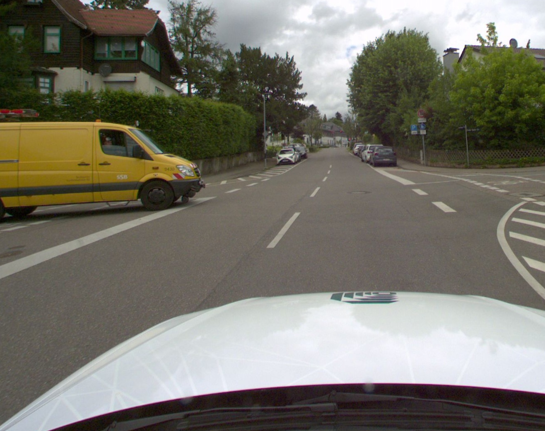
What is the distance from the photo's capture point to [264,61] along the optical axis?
39062 mm

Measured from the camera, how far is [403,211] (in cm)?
844

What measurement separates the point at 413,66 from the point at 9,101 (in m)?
33.1

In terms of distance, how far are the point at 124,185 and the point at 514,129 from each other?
24.0m

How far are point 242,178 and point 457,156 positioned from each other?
13.4m

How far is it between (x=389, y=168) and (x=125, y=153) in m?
19.4

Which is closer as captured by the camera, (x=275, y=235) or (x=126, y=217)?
(x=275, y=235)

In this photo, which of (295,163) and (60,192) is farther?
(295,163)

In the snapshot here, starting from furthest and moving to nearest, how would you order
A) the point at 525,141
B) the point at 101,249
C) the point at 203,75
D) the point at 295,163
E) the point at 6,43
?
the point at 203,75 → the point at 295,163 → the point at 525,141 → the point at 6,43 → the point at 101,249

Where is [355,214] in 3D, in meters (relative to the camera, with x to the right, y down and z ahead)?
(1.79, -0.01, 8.55)

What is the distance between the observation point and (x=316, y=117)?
2729 inches

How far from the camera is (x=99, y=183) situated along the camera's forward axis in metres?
11.0

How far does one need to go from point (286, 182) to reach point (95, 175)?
898 cm

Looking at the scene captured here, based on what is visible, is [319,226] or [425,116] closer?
[319,226]

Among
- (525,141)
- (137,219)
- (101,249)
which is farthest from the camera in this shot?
(525,141)

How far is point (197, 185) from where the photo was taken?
38.6 feet

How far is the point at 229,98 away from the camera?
35.7 meters

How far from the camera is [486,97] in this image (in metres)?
20.5

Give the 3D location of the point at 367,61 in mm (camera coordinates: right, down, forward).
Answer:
(10784, -17208, 42969)

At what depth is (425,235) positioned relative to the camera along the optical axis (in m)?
6.32

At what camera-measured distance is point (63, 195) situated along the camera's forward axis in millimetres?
11017

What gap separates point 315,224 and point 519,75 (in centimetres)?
1800

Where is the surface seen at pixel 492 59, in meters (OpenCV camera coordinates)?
(13.05, -8.99, 20.79)
